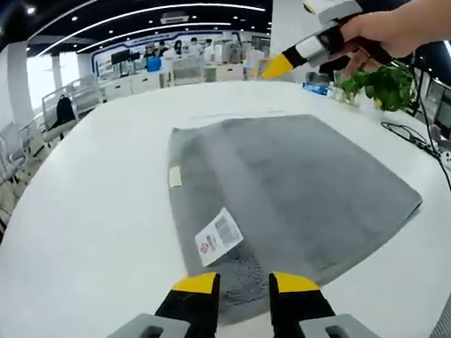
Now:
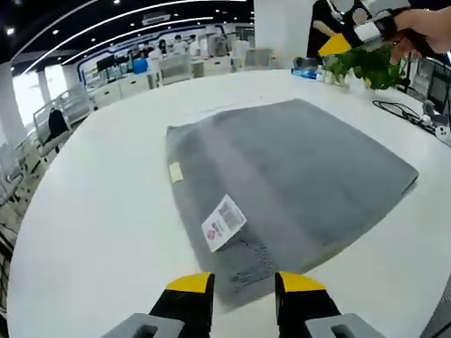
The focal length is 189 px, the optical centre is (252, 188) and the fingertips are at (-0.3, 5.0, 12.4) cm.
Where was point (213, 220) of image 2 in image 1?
[208, 233]
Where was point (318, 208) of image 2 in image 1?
[319, 228]
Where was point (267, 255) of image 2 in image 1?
[261, 276]
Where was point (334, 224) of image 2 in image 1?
[334, 246]
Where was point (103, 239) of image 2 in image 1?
[95, 236]
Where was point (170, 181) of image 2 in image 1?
[168, 185]
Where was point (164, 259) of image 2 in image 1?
[154, 267]
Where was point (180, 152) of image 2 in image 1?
[182, 156]
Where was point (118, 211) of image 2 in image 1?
[113, 210]
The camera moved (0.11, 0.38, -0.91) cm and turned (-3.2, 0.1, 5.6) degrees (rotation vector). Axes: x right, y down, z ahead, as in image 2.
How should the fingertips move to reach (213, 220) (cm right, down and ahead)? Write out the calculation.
In image 1: (208, 233)
Lens distortion: small
Corrected for the turn = (208, 233) rotated by (3.2, -0.1, -5.6) degrees = (212, 226)
Parallax in y = 226 − 220 = 6 px, too small to triangulate
Depth ≈ 17.9 cm
Right of the camera = (x − centre x) × depth / focal length = (213 − 252) × 17.9 / 189 = -3.7 cm
Down from the camera = (y − centre y) × depth / focal length = (220 − 188) × 17.9 / 189 = 3.0 cm
Offset = (right, down, depth) − fingertips = (-3.7, 3.0, 17.9) − (-0.3, 5.0, 12.4) = (-3.4, -2.0, 5.5) cm
Between the fingers? no
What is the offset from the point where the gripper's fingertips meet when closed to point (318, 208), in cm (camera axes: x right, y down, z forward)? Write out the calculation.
In image 1: (319, 228)
Lens distortion: small
Corrected for the turn = (319, 228) rotated by (3.2, -0.1, -5.6) degrees = (321, 210)
Parallax in x = 321 − 318 = 3 px, too small to triangulate
Depth ≈ 20.3 cm
Right of the camera ≈ 7.4 cm
Down from the camera ≈ 2.1 cm
Offset = (right, down, depth) − fingertips = (7.4, 2.1, 20.3) − (-0.3, 5.0, 12.4) = (7.7, -2.9, 7.9) cm
Between the fingers? no
